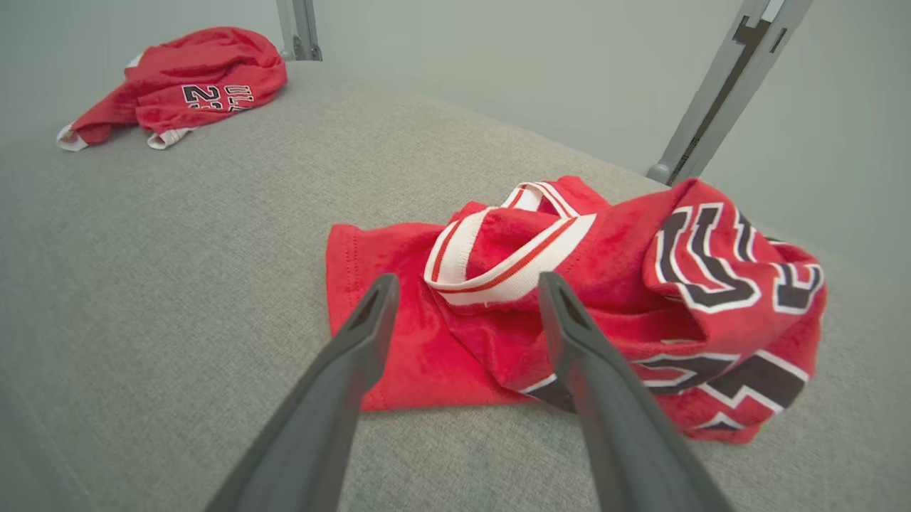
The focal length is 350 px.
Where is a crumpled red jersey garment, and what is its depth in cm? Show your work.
Position in the image: (626, 291)
Edge pixels: (327, 277), (820, 320)
Size in the image = √((820 − 327)² + (320 − 277)²) = 495 px
Real size ≈ 22.0 cm
Distance from the camera = focal length × real size ÷ size in the image = 350 × 22.0 ÷ 495 = 15.6 cm
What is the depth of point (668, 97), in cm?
62.0
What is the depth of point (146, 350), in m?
0.19
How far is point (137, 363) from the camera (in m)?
0.19
